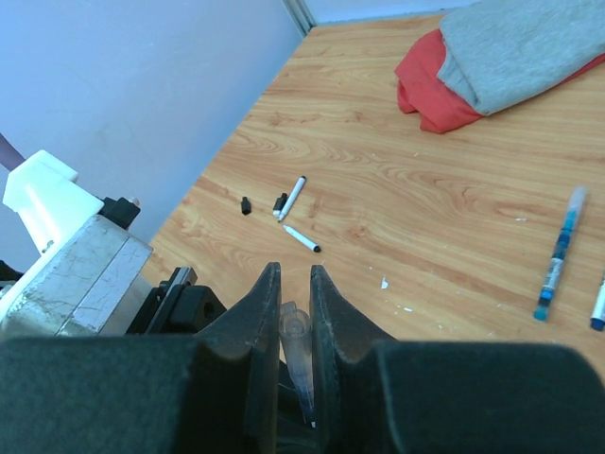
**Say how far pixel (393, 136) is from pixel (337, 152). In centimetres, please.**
That's roughly 9.1 centimetres.

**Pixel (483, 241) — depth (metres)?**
I'd estimate 0.394 metres.

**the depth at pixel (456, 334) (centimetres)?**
It's roughly 36.0 centimetres from the lens.

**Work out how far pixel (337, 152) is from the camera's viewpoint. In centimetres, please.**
58.4 centimetres.

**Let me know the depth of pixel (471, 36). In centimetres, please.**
It's 49.8 centimetres away.

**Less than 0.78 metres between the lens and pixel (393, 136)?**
yes

